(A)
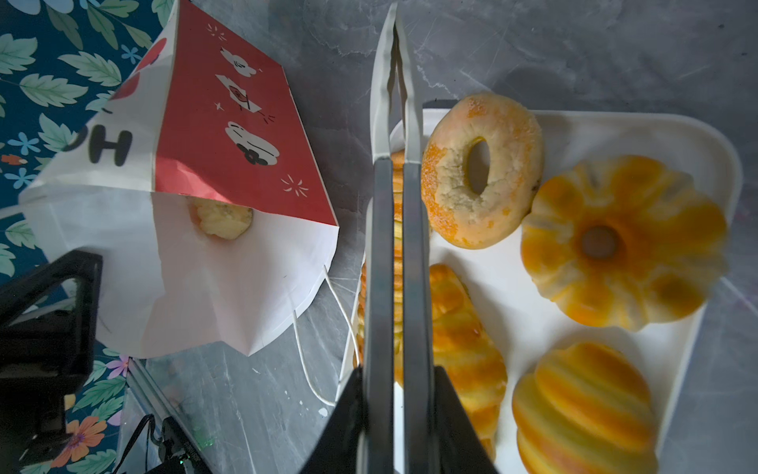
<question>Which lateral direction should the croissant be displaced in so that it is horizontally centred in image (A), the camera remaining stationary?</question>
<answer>left</answer>
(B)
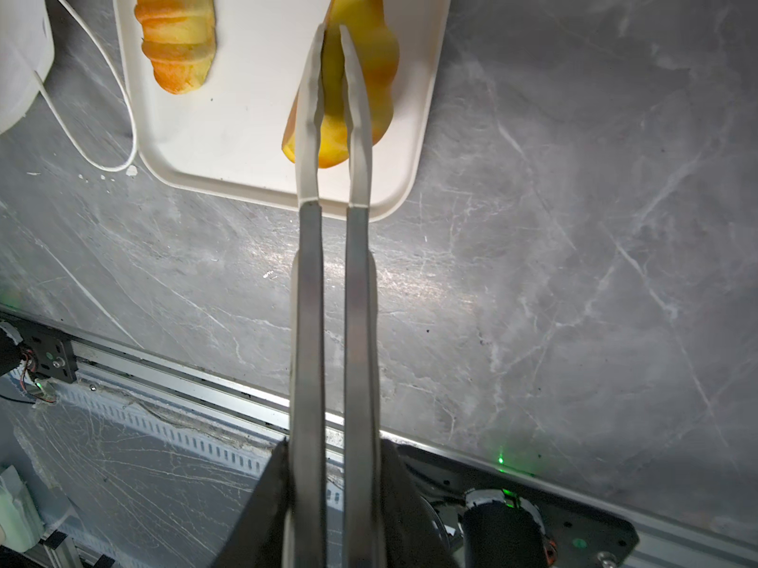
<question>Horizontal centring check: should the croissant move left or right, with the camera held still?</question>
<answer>right</answer>
